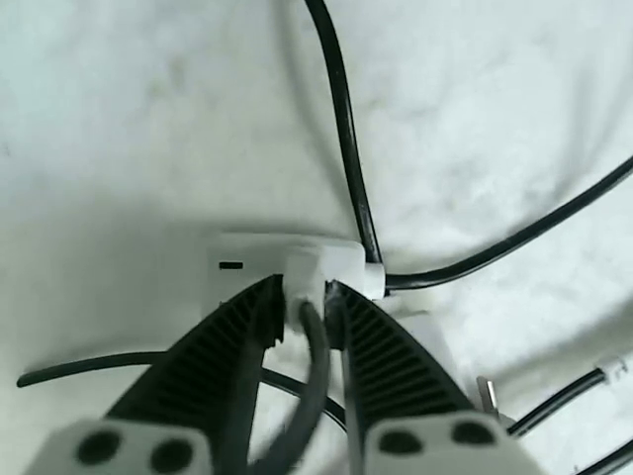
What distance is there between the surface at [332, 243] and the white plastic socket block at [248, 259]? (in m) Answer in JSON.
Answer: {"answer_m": 0.027}
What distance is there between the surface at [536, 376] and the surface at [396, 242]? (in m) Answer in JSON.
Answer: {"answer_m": 0.066}
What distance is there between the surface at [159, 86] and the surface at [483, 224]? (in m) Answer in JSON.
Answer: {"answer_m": 0.108}
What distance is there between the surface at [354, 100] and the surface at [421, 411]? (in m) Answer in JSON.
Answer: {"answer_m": 0.092}
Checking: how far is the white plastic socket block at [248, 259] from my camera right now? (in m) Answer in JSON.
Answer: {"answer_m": 0.139}
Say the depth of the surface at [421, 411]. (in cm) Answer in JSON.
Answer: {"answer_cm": 8.4}
